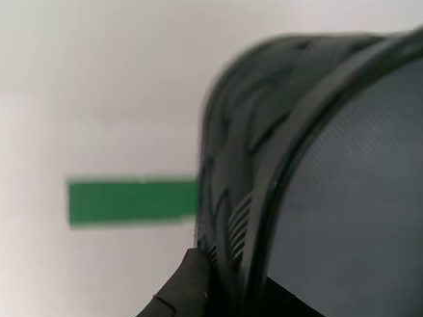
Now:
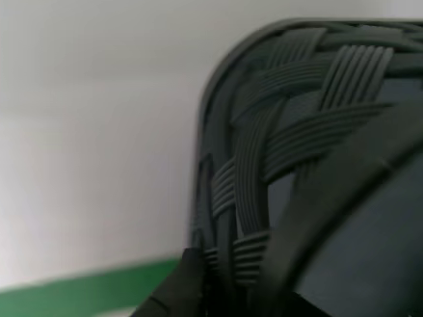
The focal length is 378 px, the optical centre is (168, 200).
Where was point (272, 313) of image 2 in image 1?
on the gripper
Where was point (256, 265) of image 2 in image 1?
on the gripper
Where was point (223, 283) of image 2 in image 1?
on the gripper
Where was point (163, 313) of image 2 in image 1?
on the gripper
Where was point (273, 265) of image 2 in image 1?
on the gripper
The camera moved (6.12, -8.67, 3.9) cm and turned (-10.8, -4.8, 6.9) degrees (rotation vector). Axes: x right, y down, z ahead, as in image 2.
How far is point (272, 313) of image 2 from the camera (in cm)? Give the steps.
In image 1: it moves with the camera, so can't triangulate
Depth by eye ≈ 6.6 cm
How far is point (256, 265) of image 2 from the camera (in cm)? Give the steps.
In image 1: it moves with the camera, so can't triangulate
Depth by eye ≈ 8.5 cm
